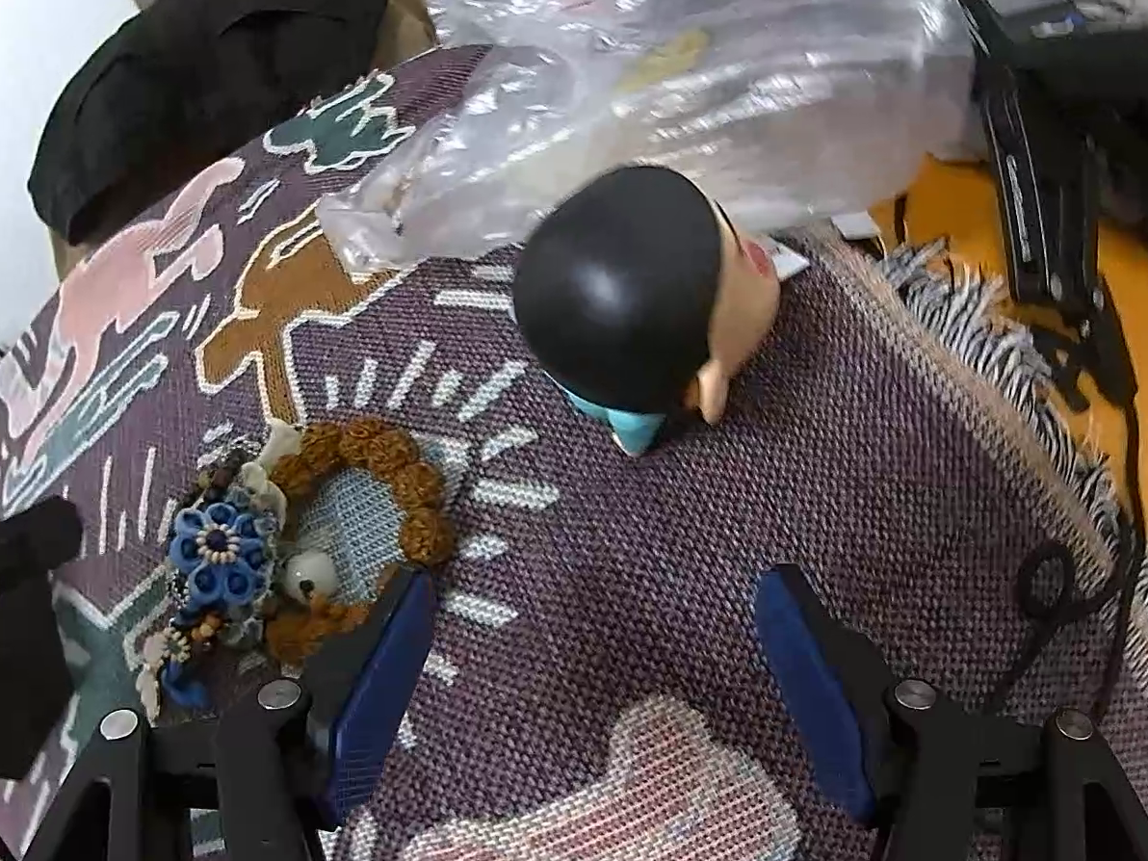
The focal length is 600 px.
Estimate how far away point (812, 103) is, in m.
0.145
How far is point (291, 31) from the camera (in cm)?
41.2
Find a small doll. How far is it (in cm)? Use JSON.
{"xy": [645, 298], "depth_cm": 12.8}
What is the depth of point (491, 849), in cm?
13.4
